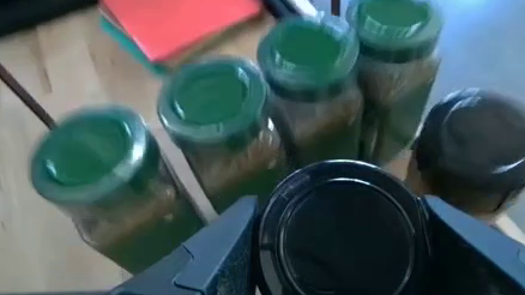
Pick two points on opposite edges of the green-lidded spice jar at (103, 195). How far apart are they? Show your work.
Actual size ≈ 3.9 cm
Edge pixels: (73, 220), (160, 151)
Apparent size = √((160 − 73)² + (220 − 151)²) = 111 px
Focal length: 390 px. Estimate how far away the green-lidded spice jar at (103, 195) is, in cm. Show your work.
Depth = focal length × actual size / apparent size = 390 × 3.9 / 111 = 13.7 cm
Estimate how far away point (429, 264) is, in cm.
8.8
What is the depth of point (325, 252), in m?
0.088
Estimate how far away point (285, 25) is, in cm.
17.6
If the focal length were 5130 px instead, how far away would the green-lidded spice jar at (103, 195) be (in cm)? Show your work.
Depth = focal length × actual size / apparent size = 5130 × 3.9 / 111 = 180.2 cm
